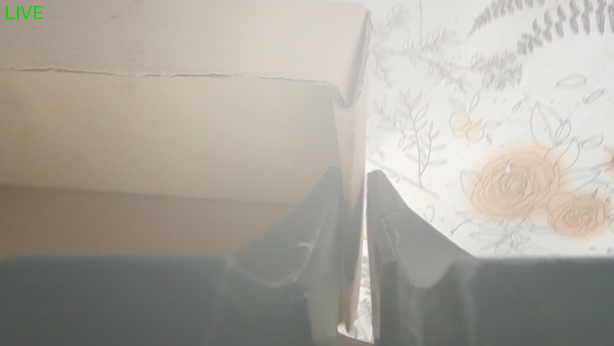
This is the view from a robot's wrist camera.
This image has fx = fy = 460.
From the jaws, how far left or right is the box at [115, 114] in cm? 8.7 cm to the left.
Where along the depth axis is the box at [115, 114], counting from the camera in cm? 16.6 cm.
